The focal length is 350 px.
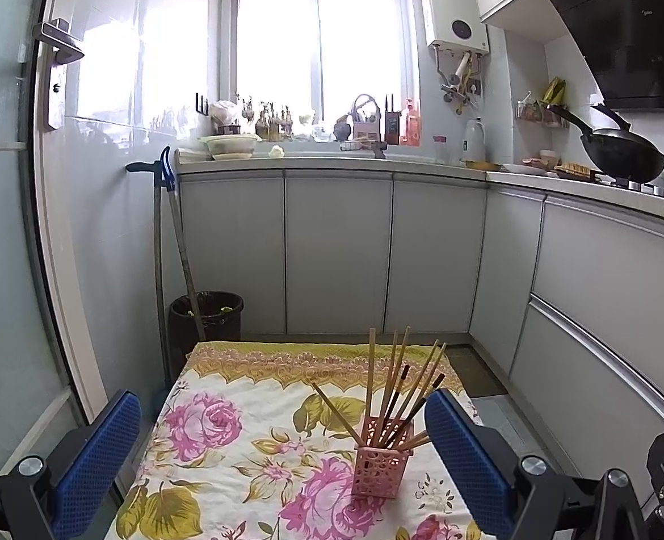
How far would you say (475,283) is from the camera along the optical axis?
1.414m

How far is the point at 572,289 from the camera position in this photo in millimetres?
811

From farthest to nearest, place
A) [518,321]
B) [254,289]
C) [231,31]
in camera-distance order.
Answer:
1. [231,31]
2. [254,289]
3. [518,321]

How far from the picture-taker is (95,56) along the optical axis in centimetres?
54.6

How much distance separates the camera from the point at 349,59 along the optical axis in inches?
69.06

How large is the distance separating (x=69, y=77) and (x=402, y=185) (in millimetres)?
1120

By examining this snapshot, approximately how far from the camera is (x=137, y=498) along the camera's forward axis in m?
0.360

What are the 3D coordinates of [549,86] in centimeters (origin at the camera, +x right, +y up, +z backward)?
(117.0, 97.0, -138.8)

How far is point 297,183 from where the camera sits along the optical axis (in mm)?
1247

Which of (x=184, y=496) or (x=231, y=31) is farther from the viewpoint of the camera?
(x=231, y=31)

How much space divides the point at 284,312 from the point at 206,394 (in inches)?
30.40

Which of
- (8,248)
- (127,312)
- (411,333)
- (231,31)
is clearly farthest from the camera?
(231,31)

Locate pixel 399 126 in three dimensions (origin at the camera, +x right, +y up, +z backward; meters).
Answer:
(0.378, 0.765, -1.744)

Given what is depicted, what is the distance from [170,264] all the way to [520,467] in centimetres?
125.7

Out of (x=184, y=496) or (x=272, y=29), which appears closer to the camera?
(x=184, y=496)

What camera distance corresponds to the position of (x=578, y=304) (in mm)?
782

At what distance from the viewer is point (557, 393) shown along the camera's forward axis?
0.821 m

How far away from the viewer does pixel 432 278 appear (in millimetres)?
1394

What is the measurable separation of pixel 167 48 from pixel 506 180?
1.293m

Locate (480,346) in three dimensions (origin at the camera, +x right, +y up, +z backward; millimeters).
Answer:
(635, -305, -1359)

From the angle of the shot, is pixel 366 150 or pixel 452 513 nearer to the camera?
pixel 452 513

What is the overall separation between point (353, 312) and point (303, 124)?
3.439ft

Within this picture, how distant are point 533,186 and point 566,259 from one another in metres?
0.260
